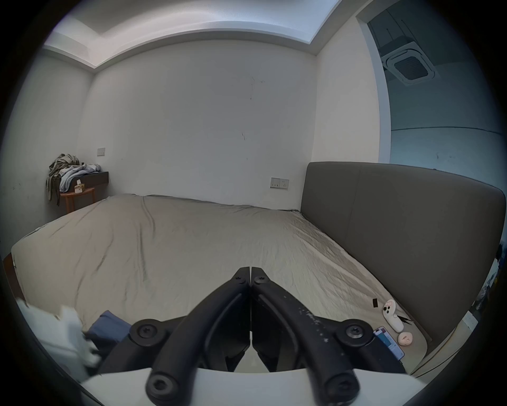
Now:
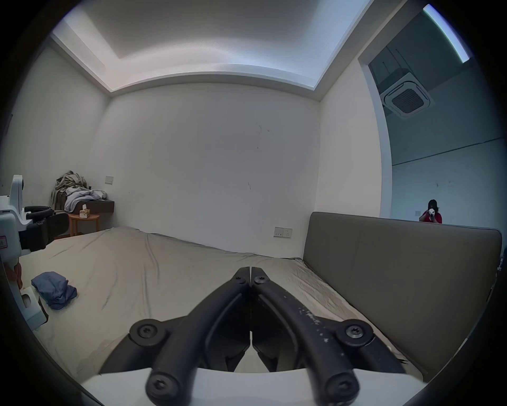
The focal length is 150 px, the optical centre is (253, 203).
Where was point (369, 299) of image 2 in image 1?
[369, 247]
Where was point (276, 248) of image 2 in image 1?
[273, 199]
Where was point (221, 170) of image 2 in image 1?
[214, 123]
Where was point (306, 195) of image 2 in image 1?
[302, 146]
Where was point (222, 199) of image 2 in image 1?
[216, 152]
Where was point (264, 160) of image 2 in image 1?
[257, 110]
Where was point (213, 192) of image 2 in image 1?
[206, 145]
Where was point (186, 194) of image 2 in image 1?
[179, 151]
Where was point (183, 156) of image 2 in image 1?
[173, 114]
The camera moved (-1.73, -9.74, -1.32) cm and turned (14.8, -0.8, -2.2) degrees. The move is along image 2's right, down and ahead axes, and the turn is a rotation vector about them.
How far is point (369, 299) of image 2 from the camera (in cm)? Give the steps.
In image 1: (369, 247)
Lens distortion: too large to triangulate
Depth ~ 47.3 cm
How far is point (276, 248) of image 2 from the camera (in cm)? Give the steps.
In image 1: (273, 199)
Lens distortion: small
Without the rotation = (273, 199) rotated by (-14.8, 0.8, 2.2) degrees = (275, 239)
Parallax in y = 239 - 248 = -9 px, too small to triangulate
Depth ~ 142.0 cm
